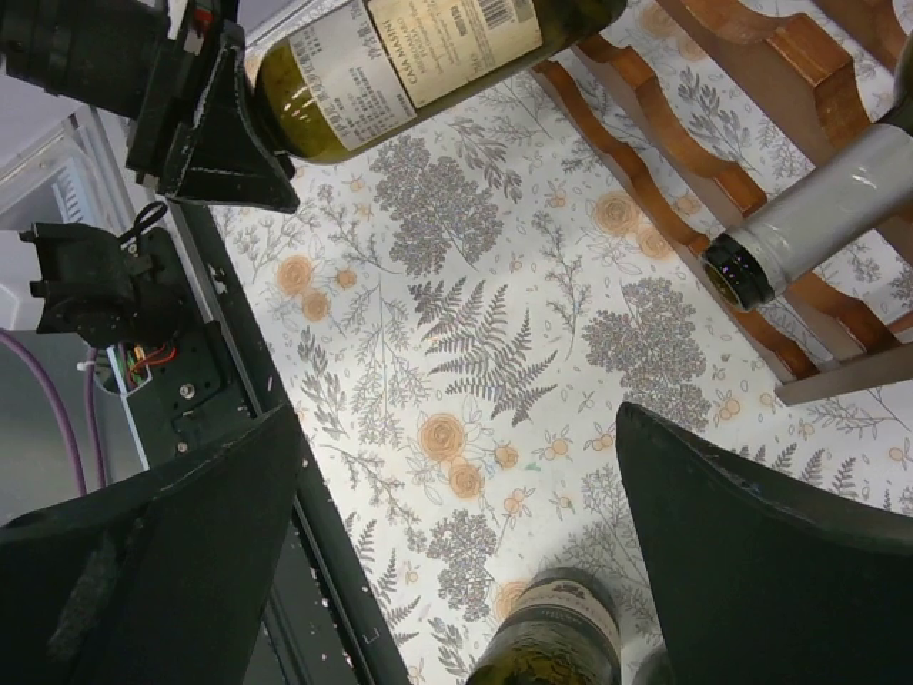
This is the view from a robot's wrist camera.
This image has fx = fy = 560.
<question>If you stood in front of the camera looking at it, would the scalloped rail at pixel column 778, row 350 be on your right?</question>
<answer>no</answer>
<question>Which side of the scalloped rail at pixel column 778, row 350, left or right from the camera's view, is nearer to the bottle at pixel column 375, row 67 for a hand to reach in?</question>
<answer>left</answer>
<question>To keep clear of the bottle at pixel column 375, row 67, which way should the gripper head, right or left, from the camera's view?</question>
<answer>right</answer>
